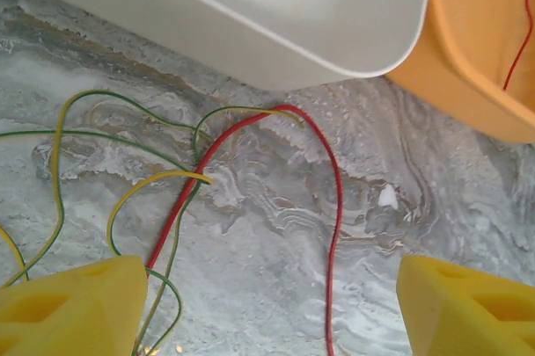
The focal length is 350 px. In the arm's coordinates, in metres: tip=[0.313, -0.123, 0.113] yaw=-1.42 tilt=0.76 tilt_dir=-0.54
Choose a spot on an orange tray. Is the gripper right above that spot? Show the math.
Orange tray: pixel (457, 66)
Going straight down, the gripper lands at: (172, 233)
Gap right in the picture: about 0.137 m
Gap up in the picture: about 0.090 m
Picture right, in the arm's axes = (cos(yaw), sin(yaw)) = (cos(-1.42), sin(-1.42)) = (0.150, -0.989)
Picture up, in the arm's axes = (-sin(yaw), cos(yaw)) = (0.989, 0.150)
Move = gap right * picture right + gap up * picture up = 0.137 * (0.150, -0.989) + 0.090 * (0.989, 0.150) = (0.110, -0.122) m
Goal = tip + move = (0.313, -0.123) + (0.110, -0.122) = (0.423, -0.245) m
Distance to move = sqrt(0.110^2 + (-0.122)^2) = 0.164 m
Lined up (within 0.02 m)? 0.164 >= 0.02, so no
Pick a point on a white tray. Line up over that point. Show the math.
White tray: pixel (278, 10)
Going straight down, the gripper lands at: (172, 233)
Gap right in the picture: about 0.059 m
Gap up in the picture: about 0.132 m
Picture right, in the arm's axes = (cos(yaw), sin(yaw)) = (cos(-1.42), sin(-1.42)) = (0.150, -0.989)
Picture up, in the arm's axes = (-sin(yaw), cos(yaw)) = (0.989, 0.150)
Move = gap right * picture right + gap up * picture up = 0.059 * (0.150, -0.989) + 0.132 * (0.989, 0.150) = (0.139, -0.039) m
Goal = tip + move = (0.313, -0.123) + (0.139, -0.039) = (0.452, -0.162) m
Distance to move = sqrt(0.139^2 + (-0.039)^2) = 0.144 m
Lined up before moving (within 0.02 m)? 0.144 >= 0.02, so no
